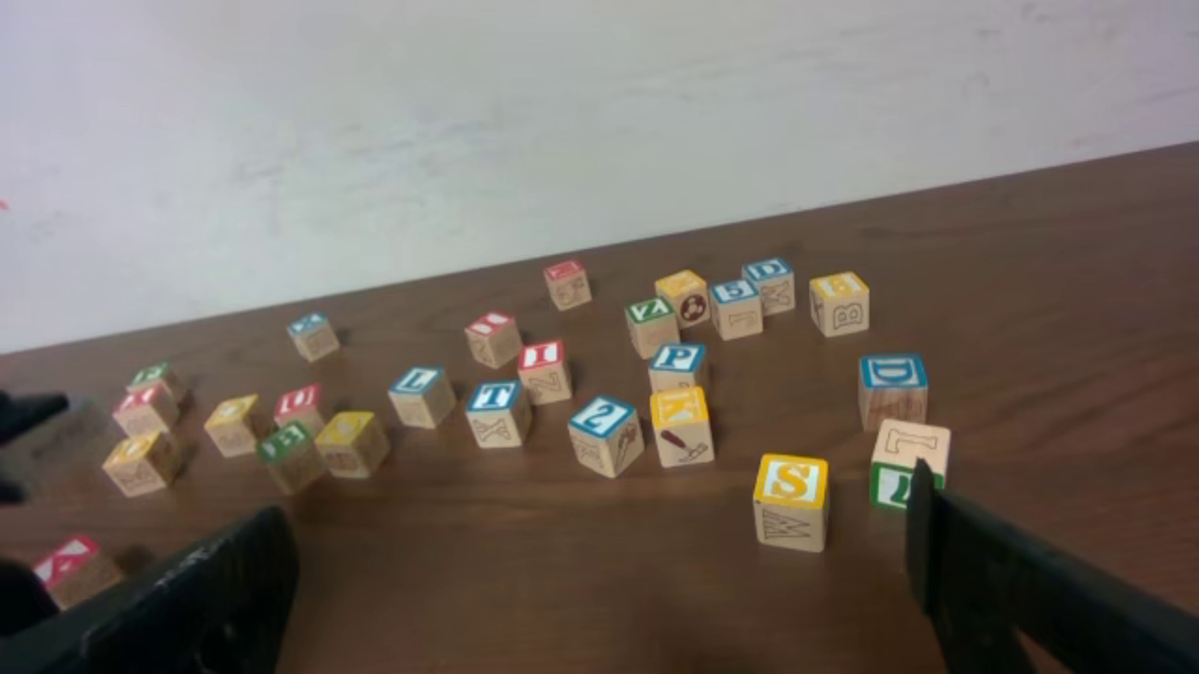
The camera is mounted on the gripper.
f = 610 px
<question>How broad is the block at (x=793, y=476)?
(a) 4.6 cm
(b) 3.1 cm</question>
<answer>b</answer>
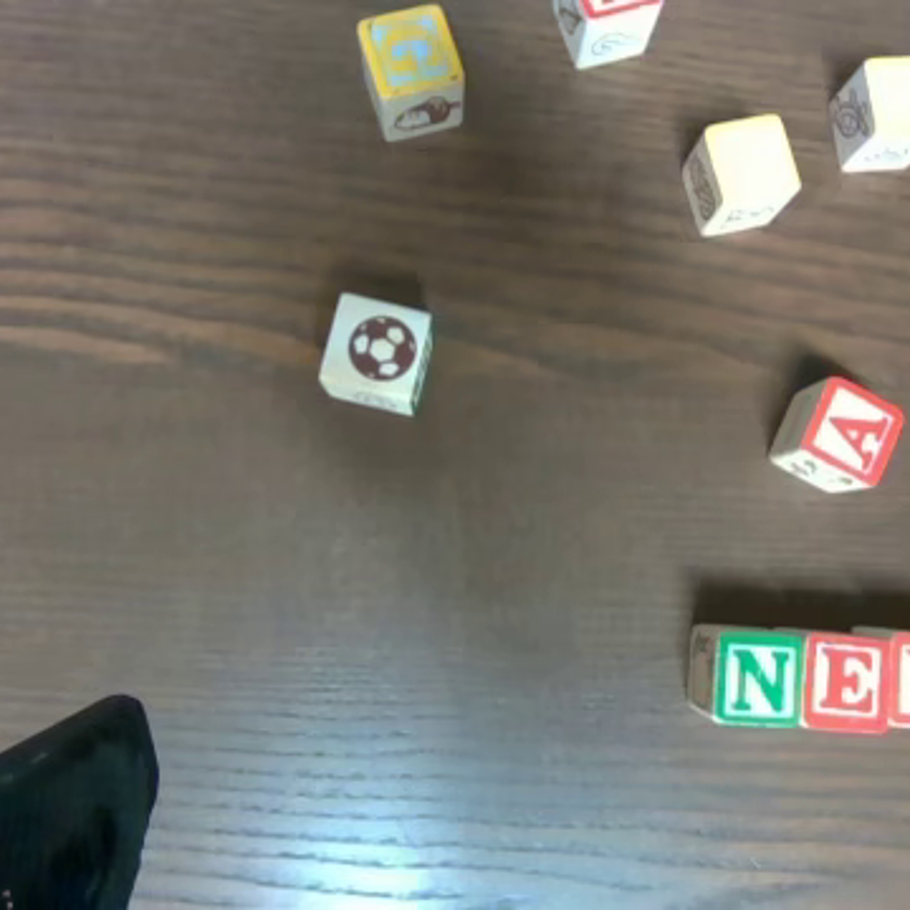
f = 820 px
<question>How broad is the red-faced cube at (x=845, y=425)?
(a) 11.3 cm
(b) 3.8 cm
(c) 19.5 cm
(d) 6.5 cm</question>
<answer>b</answer>
